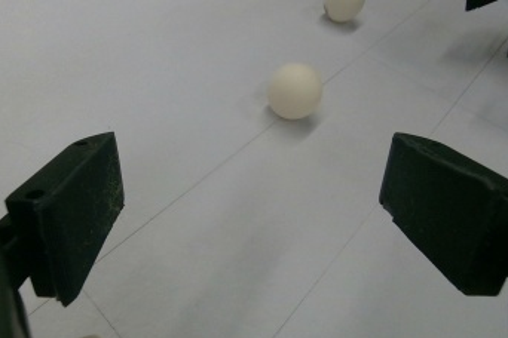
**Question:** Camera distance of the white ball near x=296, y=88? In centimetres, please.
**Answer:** The camera is 22 cm from the white ball near x=296, y=88.

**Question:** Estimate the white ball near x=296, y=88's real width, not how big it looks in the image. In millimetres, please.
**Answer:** 37 mm wide.

